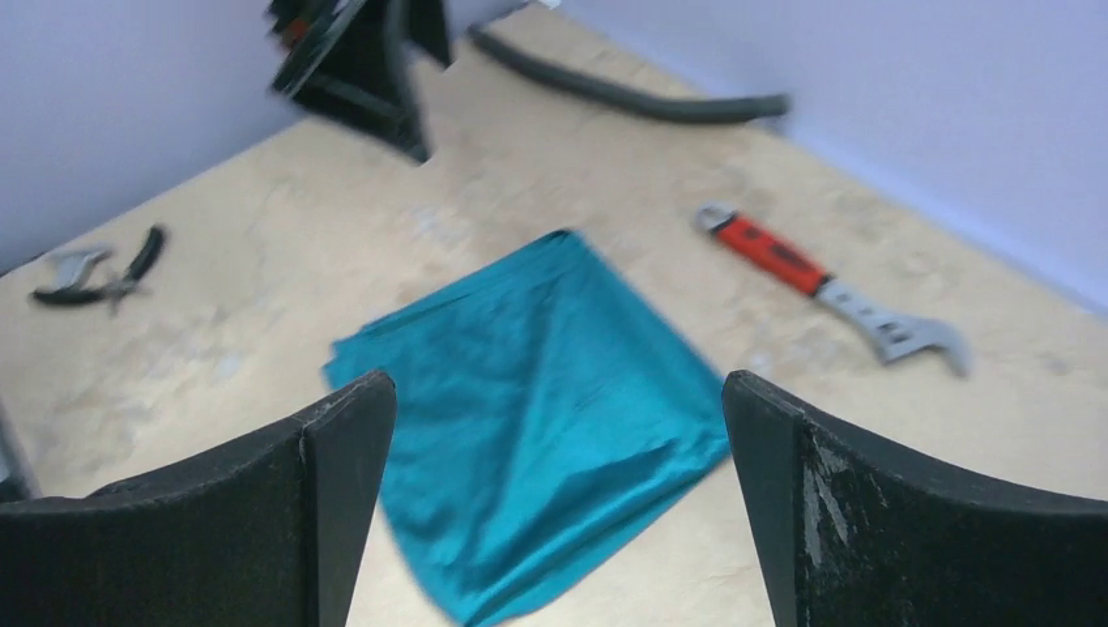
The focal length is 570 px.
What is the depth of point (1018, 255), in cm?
50.8
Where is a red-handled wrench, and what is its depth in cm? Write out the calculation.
Pixel: (902, 333)
Edge pixels: (709, 234), (968, 372)
Apparent size = √((968 - 709)² + (372 - 234)²) = 293 px
Physical size ≈ 23.6 cm
Depth = focal length · physical size / apparent size = 570 · 23.6 / 293 = 45.9 cm
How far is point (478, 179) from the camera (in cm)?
57.2
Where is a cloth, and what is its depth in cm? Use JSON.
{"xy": [559, 436], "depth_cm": 42.1}
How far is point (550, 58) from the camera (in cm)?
68.6
